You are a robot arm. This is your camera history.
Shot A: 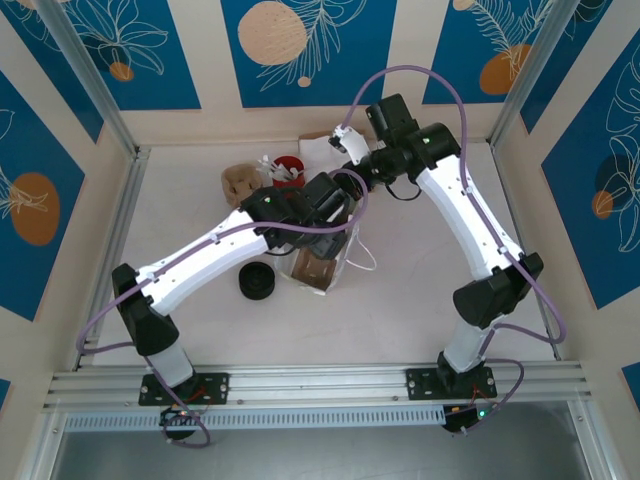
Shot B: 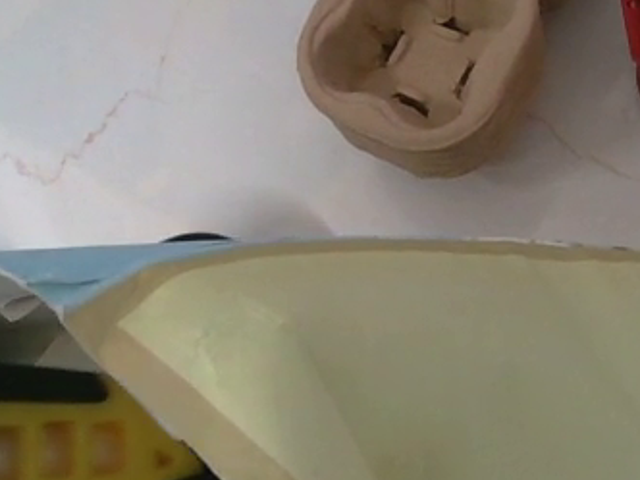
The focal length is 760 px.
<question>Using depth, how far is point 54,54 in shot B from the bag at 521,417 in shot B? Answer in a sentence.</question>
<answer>As the crow flies, point 54,54 in shot B to the bag at 521,417 in shot B is 53.4 cm.</answer>
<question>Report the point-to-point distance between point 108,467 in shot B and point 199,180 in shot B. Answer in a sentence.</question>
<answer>From point 108,467 in shot B to point 199,180 in shot B it is 35.4 cm.</answer>
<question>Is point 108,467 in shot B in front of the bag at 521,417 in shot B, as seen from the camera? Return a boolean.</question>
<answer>False</answer>
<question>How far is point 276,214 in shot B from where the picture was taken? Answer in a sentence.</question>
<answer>From where the picture was taken, point 276,214 in shot B is about 46.6 cm away.</answer>
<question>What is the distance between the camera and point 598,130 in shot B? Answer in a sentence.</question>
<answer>Seen from the camera, point 598,130 in shot B lies at a depth of 40.5 cm.</answer>
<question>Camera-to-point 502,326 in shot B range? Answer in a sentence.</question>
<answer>Seen from the camera, point 502,326 in shot B lies at a depth of 11.8 cm.</answer>
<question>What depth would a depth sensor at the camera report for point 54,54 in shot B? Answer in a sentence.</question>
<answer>Measured from the camera, point 54,54 in shot B is 57.4 cm away.</answer>
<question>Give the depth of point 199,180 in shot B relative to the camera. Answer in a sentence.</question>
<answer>Seen from the camera, point 199,180 in shot B lies at a depth of 49.4 cm.</answer>
